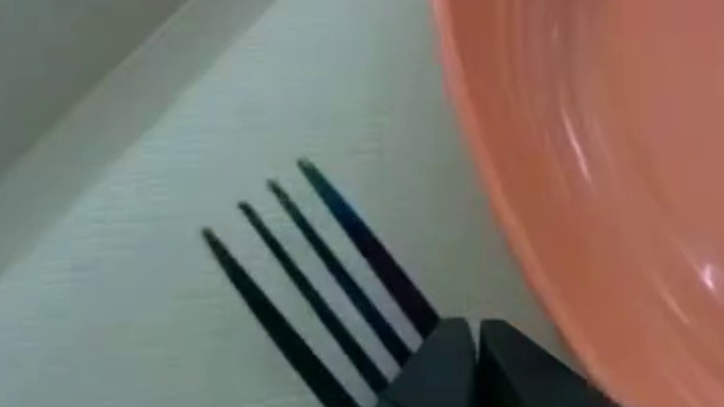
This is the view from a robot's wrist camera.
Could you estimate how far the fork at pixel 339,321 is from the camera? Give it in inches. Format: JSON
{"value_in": 4.2}

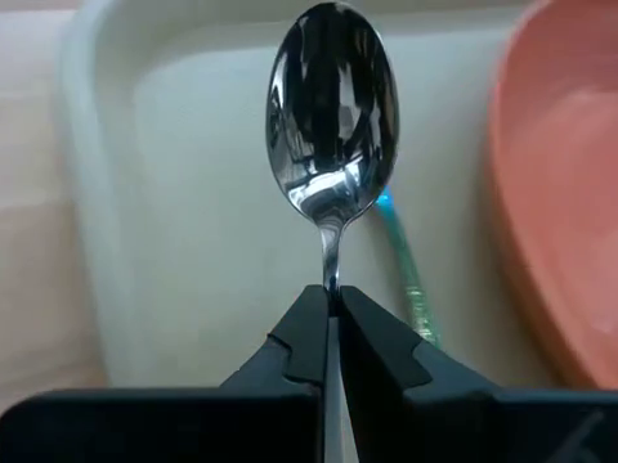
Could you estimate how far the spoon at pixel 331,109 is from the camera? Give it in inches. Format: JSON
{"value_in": 4.0}

